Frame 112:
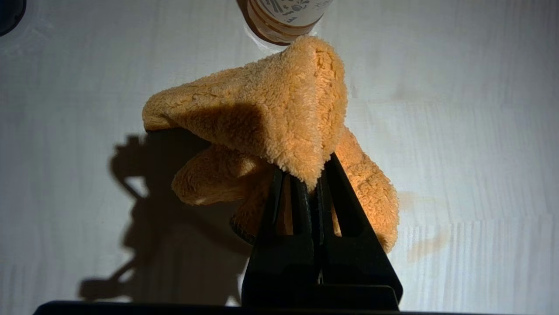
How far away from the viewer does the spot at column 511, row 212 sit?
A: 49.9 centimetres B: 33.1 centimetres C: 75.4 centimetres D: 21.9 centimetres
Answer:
B
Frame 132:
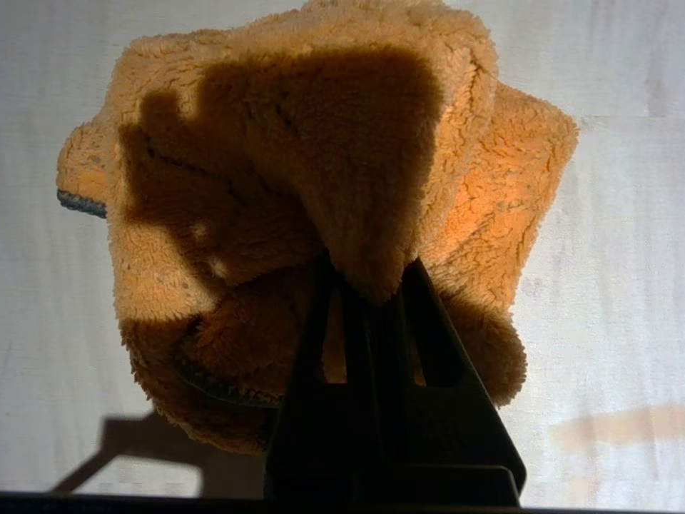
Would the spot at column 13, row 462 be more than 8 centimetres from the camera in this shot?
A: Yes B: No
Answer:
A
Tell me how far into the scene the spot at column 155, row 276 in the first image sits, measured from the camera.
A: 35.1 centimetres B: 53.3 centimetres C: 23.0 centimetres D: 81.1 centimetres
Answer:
C
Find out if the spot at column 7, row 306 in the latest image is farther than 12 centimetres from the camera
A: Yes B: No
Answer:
A
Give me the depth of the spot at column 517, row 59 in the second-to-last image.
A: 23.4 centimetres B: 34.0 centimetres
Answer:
B
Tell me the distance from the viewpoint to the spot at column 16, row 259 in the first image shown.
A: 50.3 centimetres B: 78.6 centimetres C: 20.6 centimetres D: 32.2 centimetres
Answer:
C
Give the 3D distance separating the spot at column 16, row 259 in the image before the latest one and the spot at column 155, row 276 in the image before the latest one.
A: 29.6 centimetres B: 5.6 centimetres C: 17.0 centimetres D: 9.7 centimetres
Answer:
D
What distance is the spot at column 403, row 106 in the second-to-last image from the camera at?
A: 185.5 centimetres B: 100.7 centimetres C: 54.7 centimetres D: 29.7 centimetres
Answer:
D
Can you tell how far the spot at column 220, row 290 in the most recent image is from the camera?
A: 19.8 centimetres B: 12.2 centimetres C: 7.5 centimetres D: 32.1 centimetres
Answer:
B
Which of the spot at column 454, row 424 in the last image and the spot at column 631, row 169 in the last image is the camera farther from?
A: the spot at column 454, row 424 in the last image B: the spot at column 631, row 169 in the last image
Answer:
B
